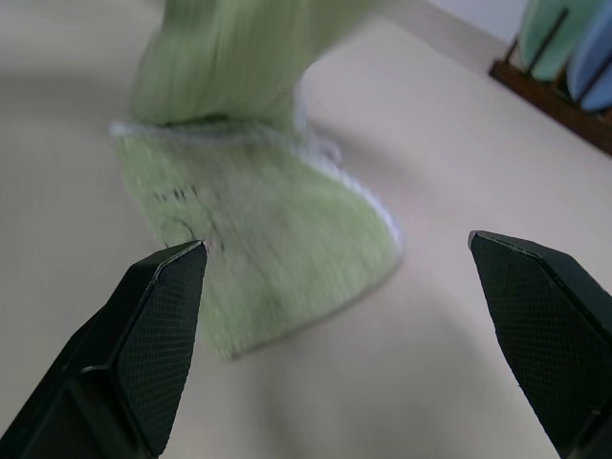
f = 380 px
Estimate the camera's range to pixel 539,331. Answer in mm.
74 mm
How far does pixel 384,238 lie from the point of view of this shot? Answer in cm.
22.1 cm
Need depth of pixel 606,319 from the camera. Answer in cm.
6.1 cm
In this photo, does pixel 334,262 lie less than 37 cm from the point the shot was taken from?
yes
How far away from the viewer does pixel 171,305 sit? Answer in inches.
3.1 in
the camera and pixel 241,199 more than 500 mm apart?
no
